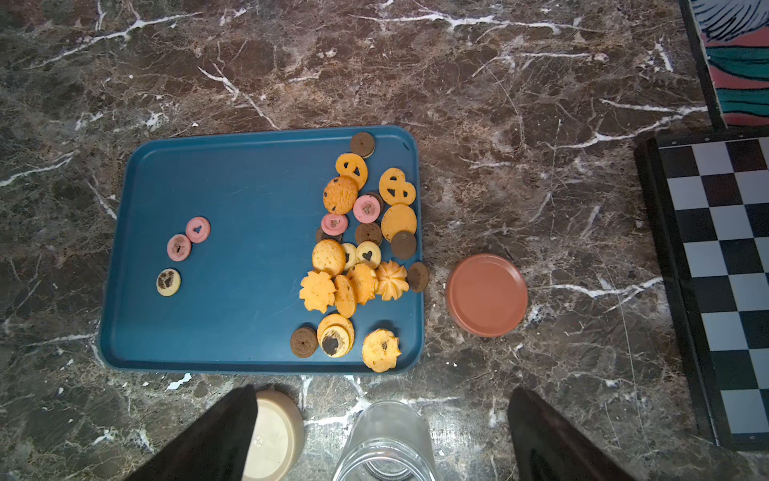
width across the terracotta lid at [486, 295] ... 8 cm
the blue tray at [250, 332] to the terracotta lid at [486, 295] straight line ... 27 cm
